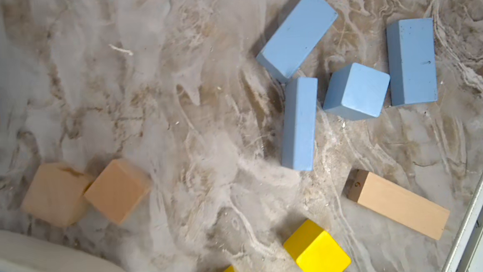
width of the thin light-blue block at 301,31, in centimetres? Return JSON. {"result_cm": 2.9}
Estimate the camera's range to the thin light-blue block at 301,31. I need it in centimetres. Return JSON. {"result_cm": 20.6}
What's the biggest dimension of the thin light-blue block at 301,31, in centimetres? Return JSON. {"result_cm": 6.4}
